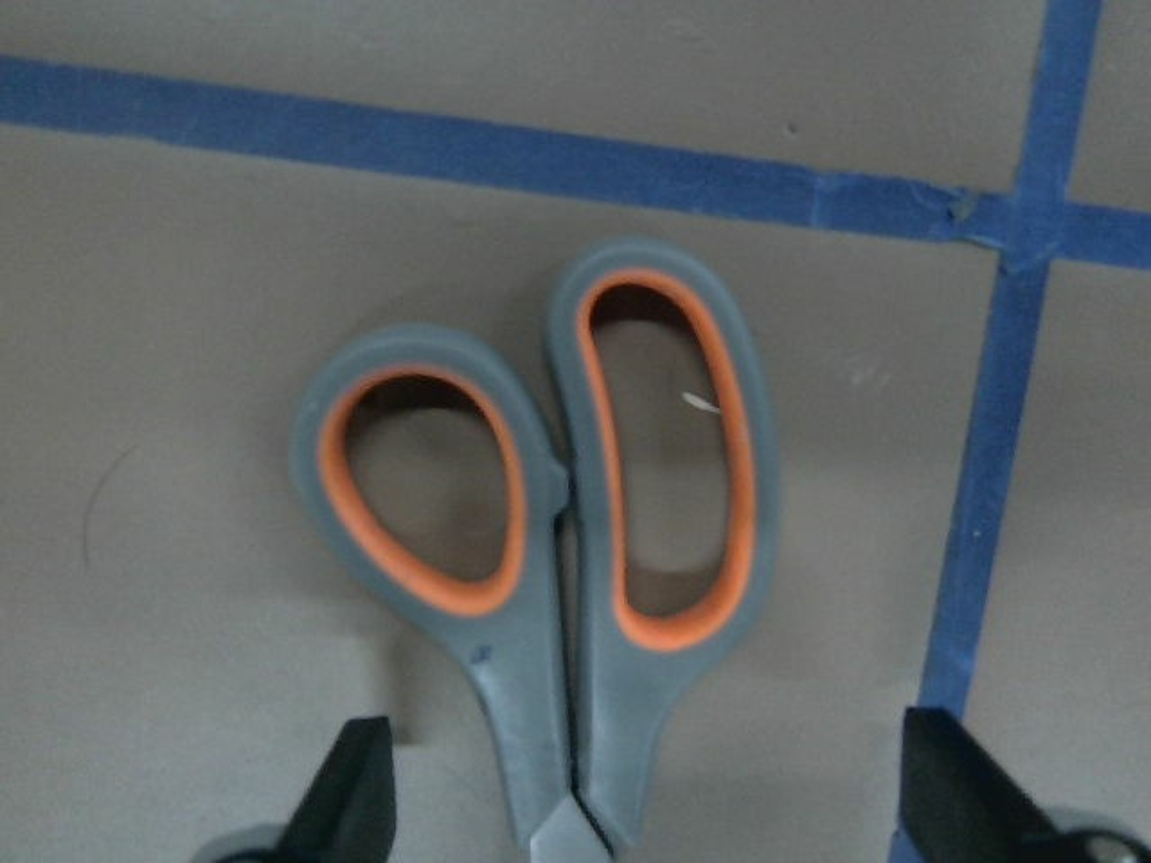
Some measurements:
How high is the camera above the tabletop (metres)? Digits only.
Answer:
0.143
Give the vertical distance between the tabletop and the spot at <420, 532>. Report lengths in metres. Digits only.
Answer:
0.000
